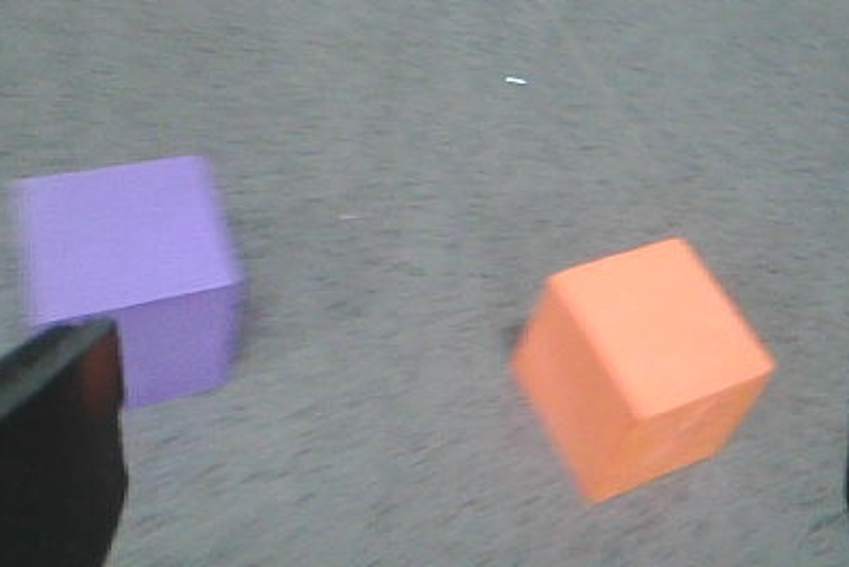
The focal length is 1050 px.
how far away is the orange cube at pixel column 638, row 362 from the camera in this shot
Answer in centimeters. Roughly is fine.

Approx. 35 cm

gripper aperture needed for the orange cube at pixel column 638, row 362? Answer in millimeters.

Approx. 85 mm

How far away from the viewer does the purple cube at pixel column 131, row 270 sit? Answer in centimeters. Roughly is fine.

Approx. 34 cm

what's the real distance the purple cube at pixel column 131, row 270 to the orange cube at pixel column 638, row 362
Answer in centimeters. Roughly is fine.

Approx. 17 cm

